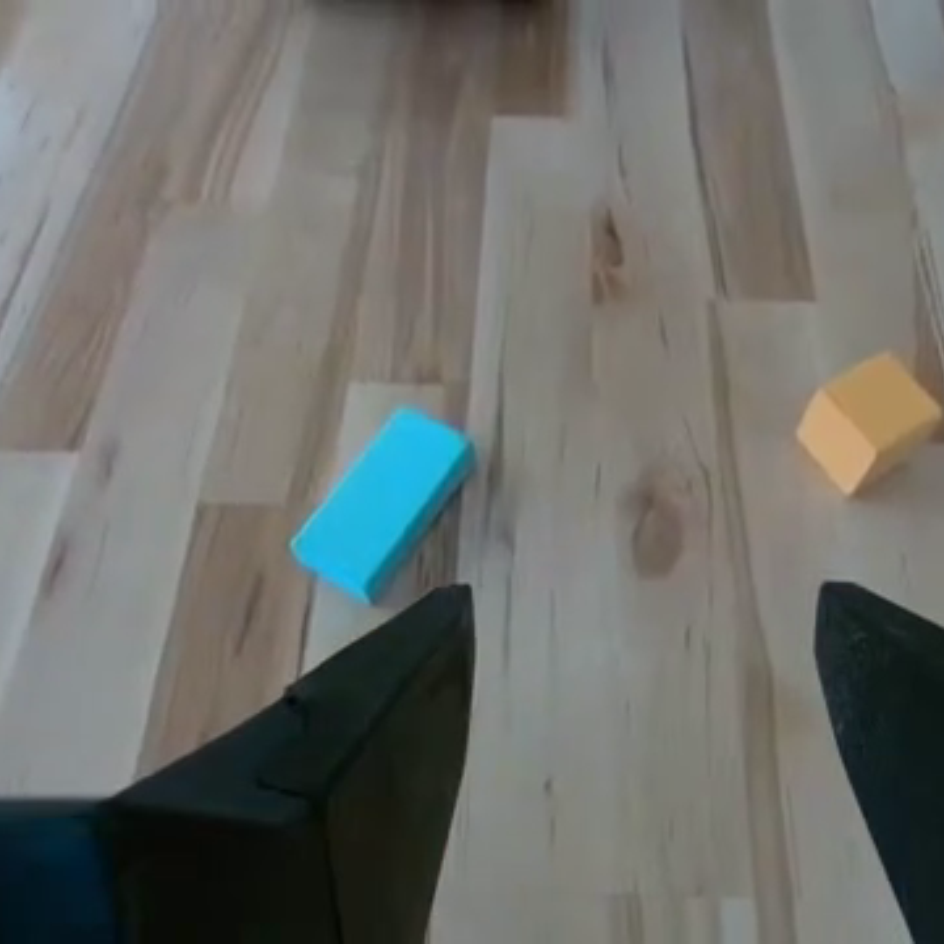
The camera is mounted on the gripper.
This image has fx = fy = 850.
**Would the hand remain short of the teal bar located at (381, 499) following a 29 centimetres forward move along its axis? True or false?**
false

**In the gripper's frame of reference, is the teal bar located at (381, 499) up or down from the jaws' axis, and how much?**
Move the gripper 41 millimetres down.

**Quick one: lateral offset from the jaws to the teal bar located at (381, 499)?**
From here, 73 millimetres left.

